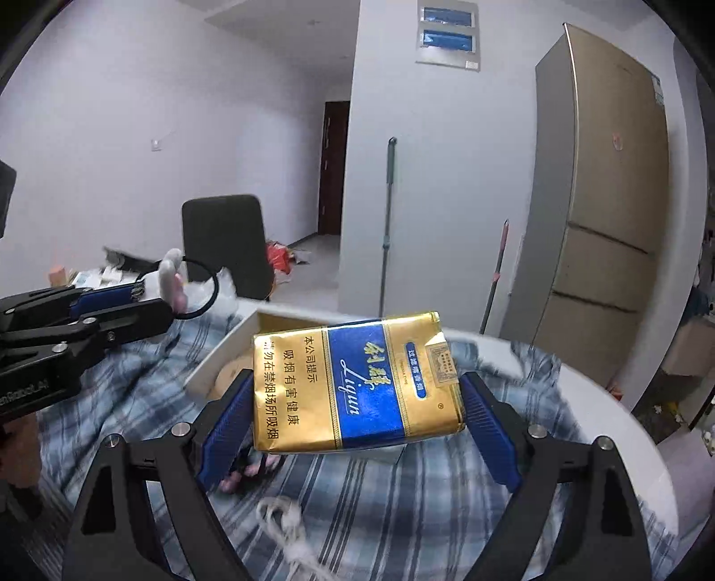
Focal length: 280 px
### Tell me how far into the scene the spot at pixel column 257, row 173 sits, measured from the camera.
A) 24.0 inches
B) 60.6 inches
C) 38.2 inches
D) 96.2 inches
D

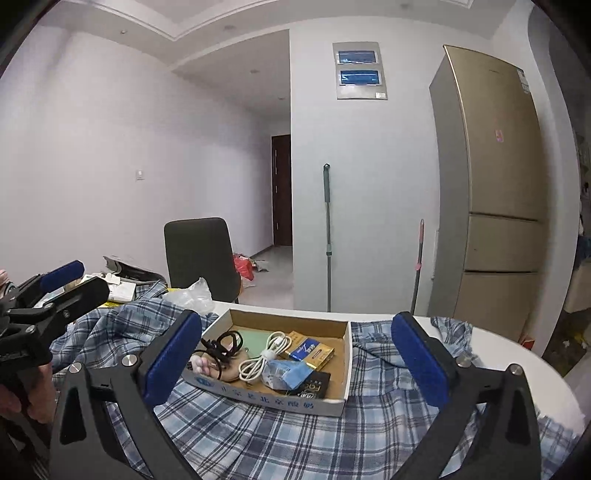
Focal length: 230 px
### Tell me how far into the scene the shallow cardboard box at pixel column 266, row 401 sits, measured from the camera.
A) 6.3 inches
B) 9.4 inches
B

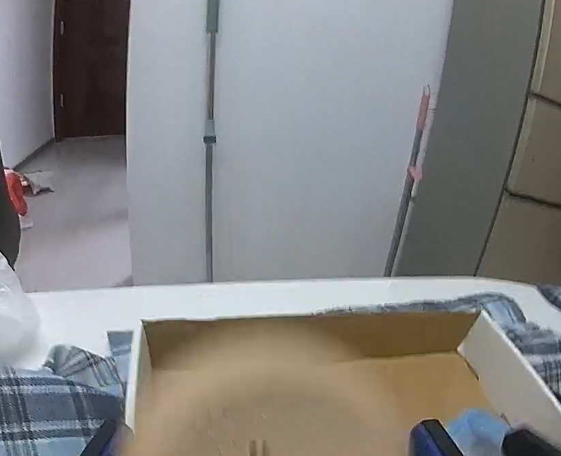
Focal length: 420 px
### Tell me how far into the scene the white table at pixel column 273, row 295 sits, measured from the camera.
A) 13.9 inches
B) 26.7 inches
A

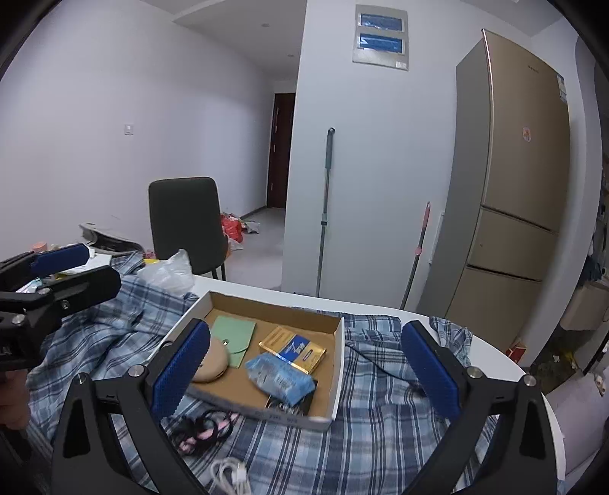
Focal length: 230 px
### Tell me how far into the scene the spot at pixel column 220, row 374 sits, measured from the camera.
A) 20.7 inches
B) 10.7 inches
B

